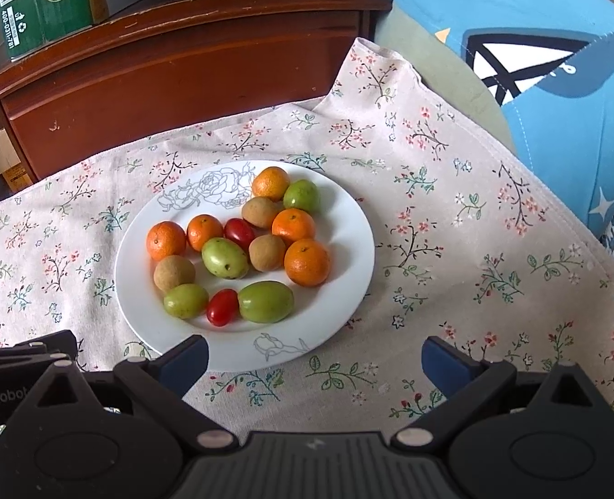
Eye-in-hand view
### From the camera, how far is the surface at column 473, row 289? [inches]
9.6 in or so.

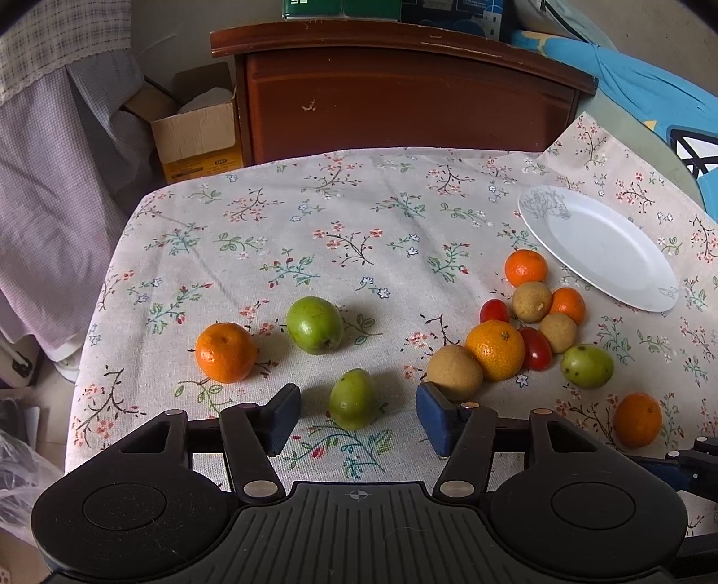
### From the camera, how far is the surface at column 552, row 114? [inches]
14.2 in or so.

